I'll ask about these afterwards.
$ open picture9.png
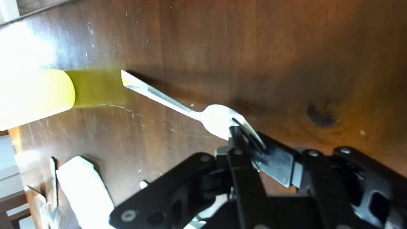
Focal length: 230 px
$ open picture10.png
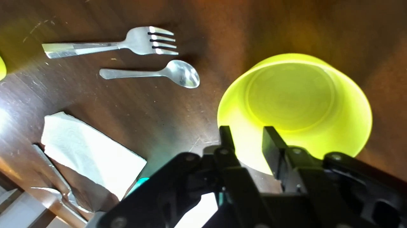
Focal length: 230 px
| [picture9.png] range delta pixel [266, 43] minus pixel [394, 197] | 7 centimeters |
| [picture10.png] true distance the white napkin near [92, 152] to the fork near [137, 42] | 23 centimeters |
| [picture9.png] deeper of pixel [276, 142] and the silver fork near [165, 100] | The silver fork near [165, 100] |
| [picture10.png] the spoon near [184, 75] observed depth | 25 centimeters |
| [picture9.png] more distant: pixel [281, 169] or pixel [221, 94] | Pixel [221, 94] |
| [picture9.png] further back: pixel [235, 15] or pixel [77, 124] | Pixel [77, 124] |
